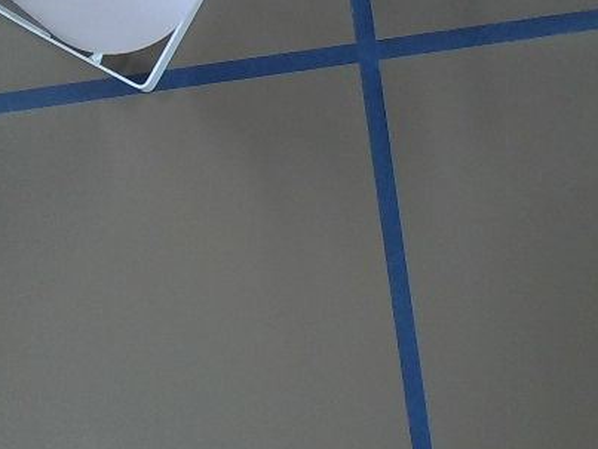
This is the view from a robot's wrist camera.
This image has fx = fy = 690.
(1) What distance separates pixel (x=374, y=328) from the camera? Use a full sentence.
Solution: In camera coordinates, pixel (x=374, y=328) has a depth of 35.0 centimeters.
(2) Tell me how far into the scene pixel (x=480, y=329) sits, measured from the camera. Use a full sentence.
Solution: The range from the camera to pixel (x=480, y=329) is 35.0 centimeters.
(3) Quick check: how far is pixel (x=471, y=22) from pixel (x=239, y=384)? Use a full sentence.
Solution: The distance of pixel (x=471, y=22) from pixel (x=239, y=384) is about 21.5 centimeters.
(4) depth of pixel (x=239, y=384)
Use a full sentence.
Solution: Measured from the camera, pixel (x=239, y=384) is 35.1 centimeters away.
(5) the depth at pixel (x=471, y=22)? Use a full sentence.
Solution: Looking through the camera, pixel (x=471, y=22) is about 34.1 centimeters away.
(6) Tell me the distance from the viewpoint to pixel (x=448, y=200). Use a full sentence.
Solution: Seen from the camera, pixel (x=448, y=200) lies at a depth of 34.6 centimeters.
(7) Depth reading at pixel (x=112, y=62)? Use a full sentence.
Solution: Pixel (x=112, y=62) sits 34.1 centimeters from the camera.
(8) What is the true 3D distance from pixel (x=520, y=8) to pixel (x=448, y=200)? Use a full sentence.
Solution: Measured point to point, pixel (x=520, y=8) and pixel (x=448, y=200) are 10.2 centimeters apart.
